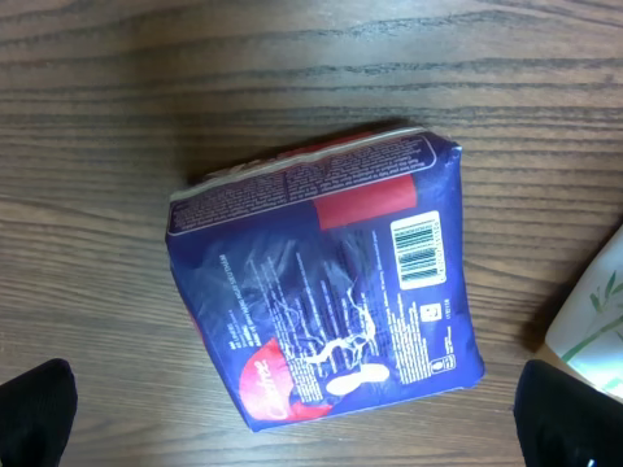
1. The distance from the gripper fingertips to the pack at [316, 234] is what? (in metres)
0.074 metres
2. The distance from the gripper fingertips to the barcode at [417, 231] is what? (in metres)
0.090 metres
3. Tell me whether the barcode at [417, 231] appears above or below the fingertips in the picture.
above
